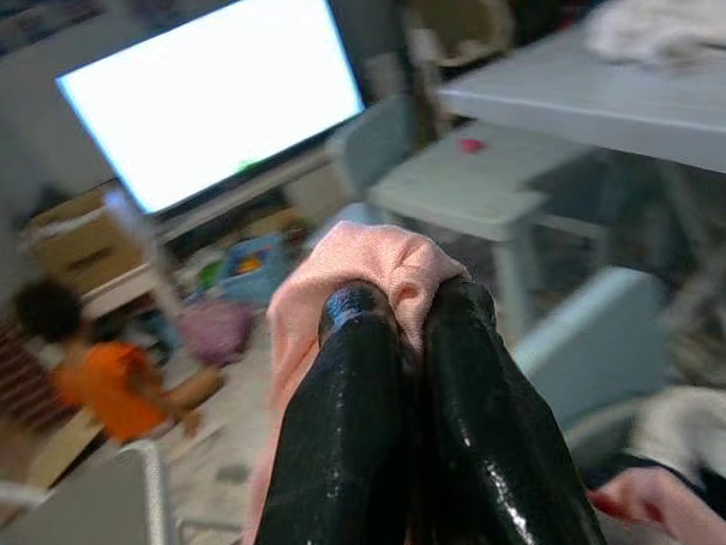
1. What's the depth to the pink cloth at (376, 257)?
The pink cloth at (376, 257) sits about 0.093 m away.
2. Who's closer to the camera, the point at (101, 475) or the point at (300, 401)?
The point at (300, 401) is closest.
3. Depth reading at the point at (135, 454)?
The camera is 0.837 m from the point at (135, 454).
